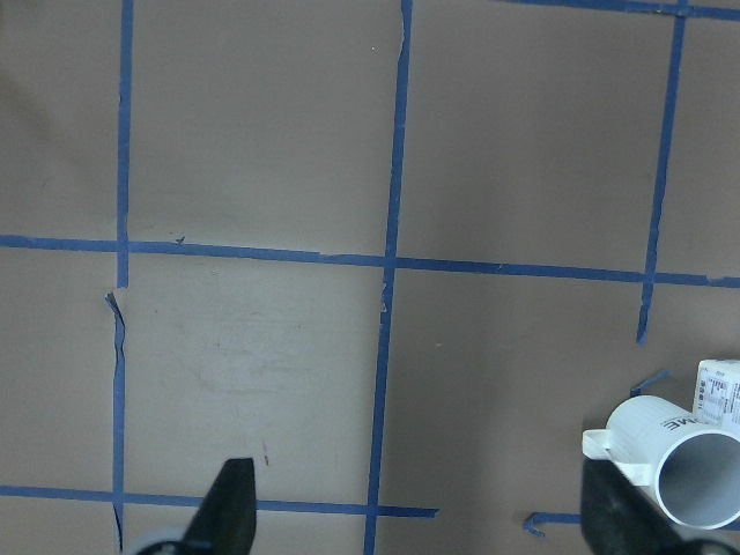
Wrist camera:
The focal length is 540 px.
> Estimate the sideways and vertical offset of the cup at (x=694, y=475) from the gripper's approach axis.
26.8cm right, 14.9cm down
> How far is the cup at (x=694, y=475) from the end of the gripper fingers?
about 42.7cm
